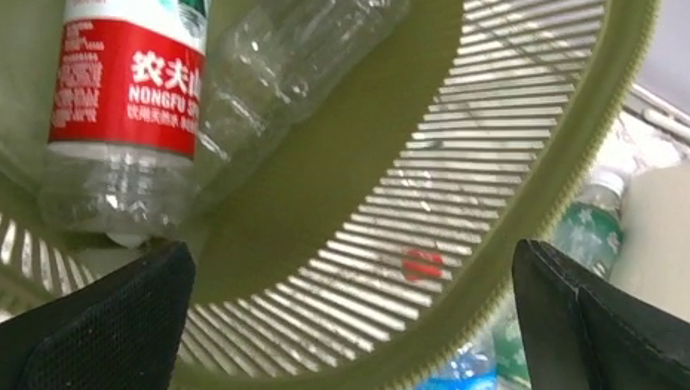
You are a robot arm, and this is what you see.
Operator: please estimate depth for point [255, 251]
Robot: ~28.5 cm
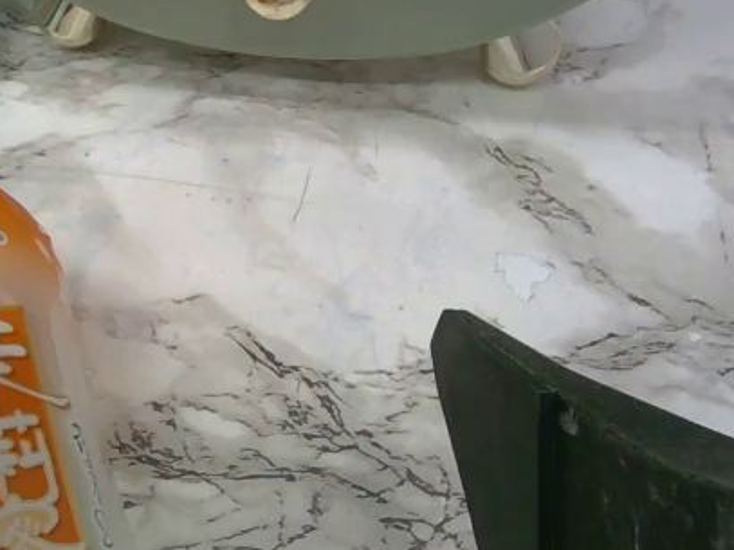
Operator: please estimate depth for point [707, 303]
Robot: ~24.0 cm
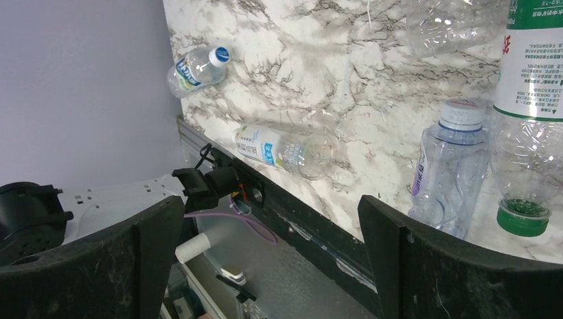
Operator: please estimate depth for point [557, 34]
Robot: ~16.6 cm
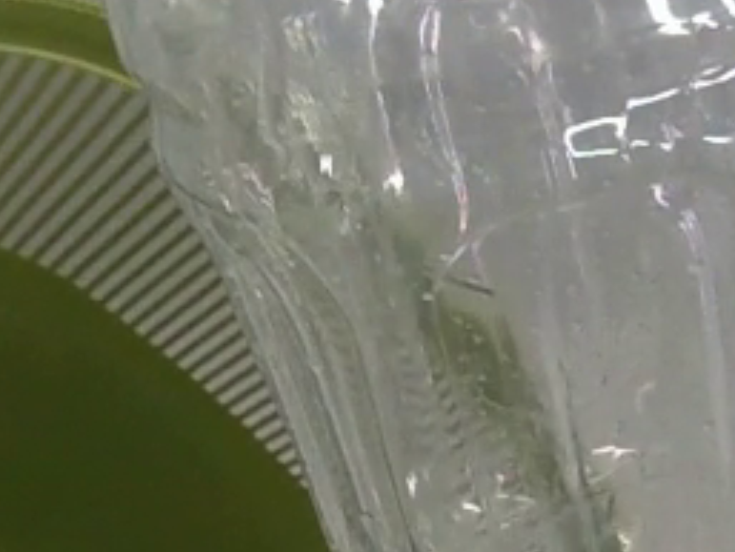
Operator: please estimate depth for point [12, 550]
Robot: ~50.4 cm
